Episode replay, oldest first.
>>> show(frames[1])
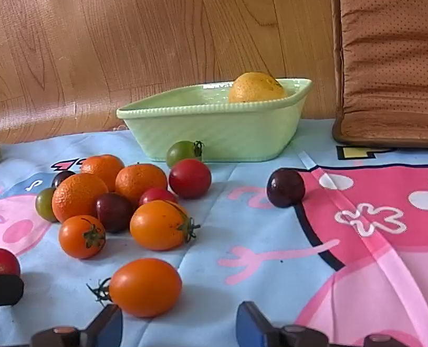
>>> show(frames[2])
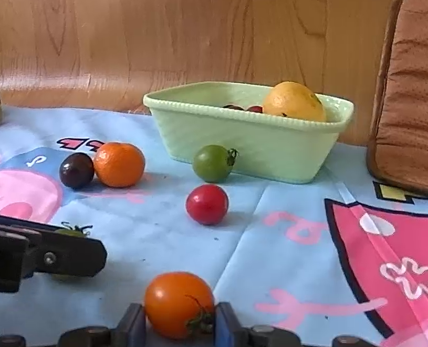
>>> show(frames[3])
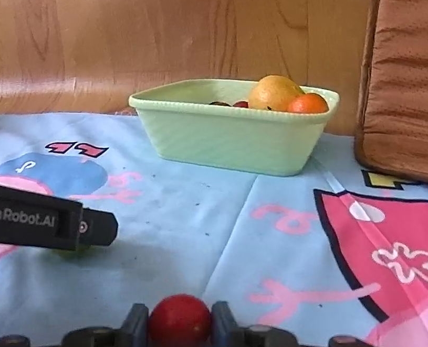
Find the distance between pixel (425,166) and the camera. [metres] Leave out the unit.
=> 0.298
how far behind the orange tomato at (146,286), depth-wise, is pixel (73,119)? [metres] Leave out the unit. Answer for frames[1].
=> 0.431
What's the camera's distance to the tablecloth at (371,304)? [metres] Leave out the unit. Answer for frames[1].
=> 0.156
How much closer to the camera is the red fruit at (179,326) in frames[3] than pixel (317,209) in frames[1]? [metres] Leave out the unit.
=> 0.116
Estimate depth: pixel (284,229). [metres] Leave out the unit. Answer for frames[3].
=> 0.230
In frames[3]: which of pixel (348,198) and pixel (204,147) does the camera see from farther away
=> pixel (204,147)
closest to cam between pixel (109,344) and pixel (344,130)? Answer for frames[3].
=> pixel (109,344)
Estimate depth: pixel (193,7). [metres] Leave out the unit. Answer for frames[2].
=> 0.464
